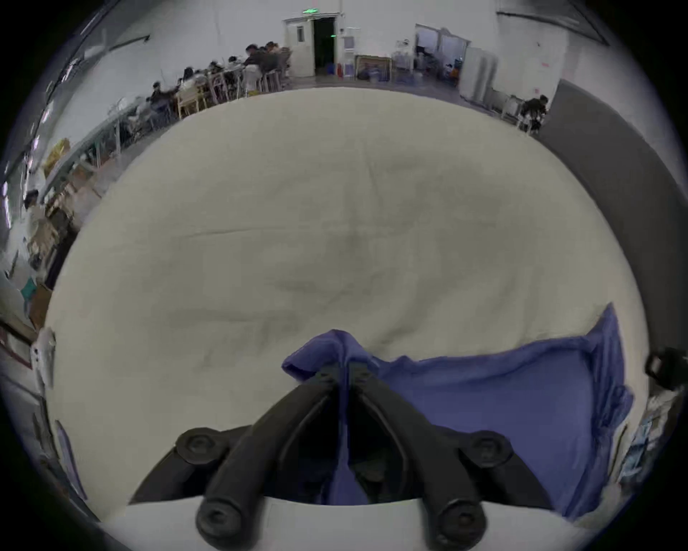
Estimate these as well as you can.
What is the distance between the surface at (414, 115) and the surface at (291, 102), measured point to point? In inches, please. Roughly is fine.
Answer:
14 in.
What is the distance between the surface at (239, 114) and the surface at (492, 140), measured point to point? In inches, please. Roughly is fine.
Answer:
31 in.
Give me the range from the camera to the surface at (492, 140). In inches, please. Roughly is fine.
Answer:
18 in.
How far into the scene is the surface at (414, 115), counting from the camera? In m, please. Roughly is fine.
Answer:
0.44 m.
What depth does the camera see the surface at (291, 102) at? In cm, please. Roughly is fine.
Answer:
43 cm.
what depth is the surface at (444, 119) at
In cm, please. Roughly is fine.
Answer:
46 cm.
